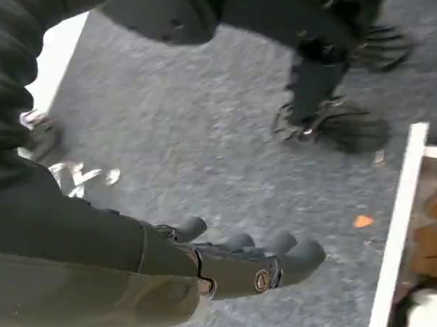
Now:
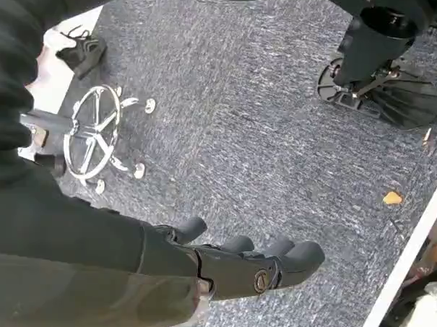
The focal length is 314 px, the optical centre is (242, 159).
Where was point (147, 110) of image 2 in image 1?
[110, 180]
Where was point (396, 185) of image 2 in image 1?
[363, 208]
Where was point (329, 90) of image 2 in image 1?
[284, 133]
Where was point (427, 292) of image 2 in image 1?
[417, 303]
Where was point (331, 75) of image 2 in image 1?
[285, 117]
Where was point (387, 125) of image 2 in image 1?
[342, 154]
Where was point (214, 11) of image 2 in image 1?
[166, 81]
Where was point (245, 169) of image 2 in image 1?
[217, 222]
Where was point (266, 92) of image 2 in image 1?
[226, 145]
